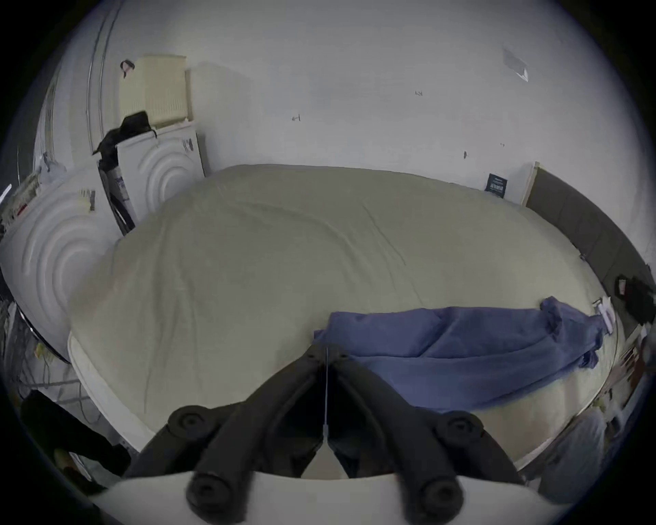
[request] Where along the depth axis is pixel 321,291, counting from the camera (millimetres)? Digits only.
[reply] 291
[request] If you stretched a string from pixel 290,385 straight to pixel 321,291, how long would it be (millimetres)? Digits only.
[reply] 223
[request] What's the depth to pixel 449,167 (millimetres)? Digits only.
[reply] 896
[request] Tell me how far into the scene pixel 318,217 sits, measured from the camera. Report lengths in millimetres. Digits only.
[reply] 458
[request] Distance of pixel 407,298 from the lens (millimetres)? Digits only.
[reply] 281
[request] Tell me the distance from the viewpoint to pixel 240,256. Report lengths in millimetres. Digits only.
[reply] 347
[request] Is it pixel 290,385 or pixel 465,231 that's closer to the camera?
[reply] pixel 290,385
